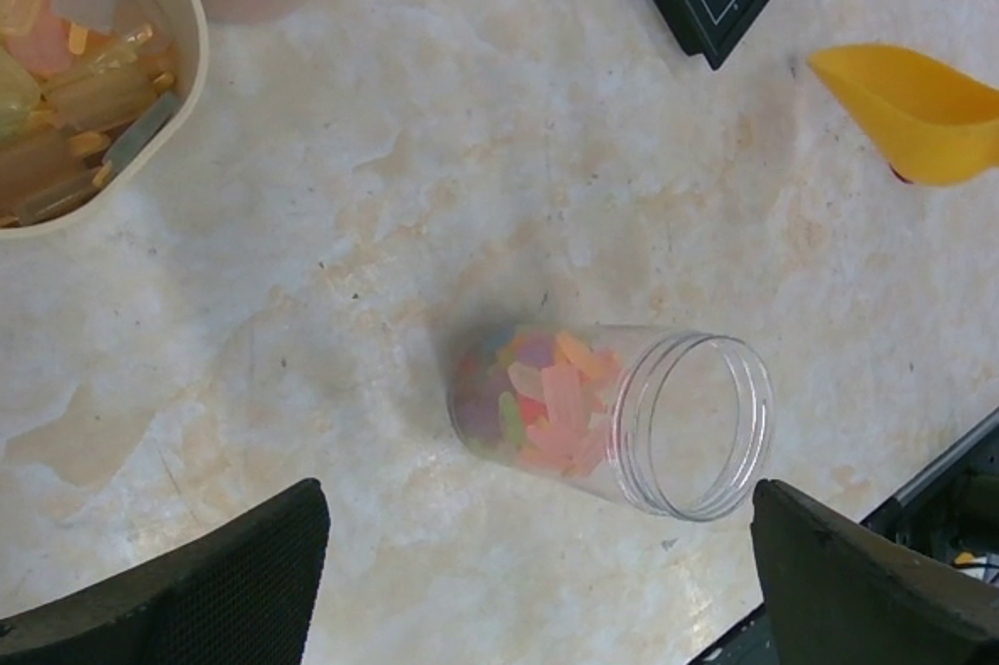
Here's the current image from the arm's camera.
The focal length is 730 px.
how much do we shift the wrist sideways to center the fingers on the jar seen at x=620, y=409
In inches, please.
1.0 right
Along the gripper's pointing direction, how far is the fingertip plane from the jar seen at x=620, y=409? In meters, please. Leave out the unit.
0.064
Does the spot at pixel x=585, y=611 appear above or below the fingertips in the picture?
below
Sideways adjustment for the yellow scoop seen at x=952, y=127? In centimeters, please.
19.0 right
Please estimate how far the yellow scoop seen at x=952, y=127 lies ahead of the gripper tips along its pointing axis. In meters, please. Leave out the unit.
0.232
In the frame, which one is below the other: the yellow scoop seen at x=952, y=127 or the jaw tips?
the jaw tips
